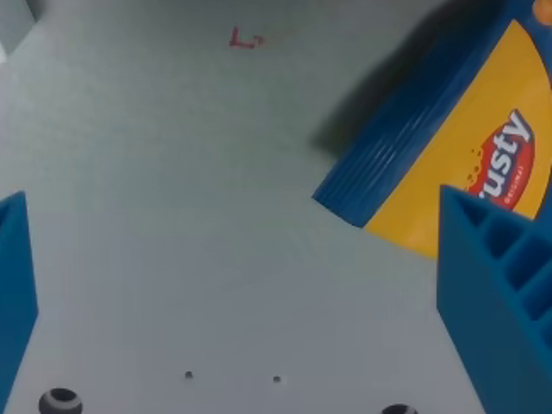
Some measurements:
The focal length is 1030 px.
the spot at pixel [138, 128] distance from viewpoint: 37.7 centimetres.
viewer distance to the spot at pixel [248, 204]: 39.3 centimetres.
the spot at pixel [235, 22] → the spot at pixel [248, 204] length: 7.2 centimetres.
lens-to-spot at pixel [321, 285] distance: 41.0 centimetres.
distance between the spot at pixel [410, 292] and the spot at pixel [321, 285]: 3.5 centimetres.
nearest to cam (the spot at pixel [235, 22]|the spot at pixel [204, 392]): The spot at pixel [235, 22].
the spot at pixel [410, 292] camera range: 41.3 centimetres.
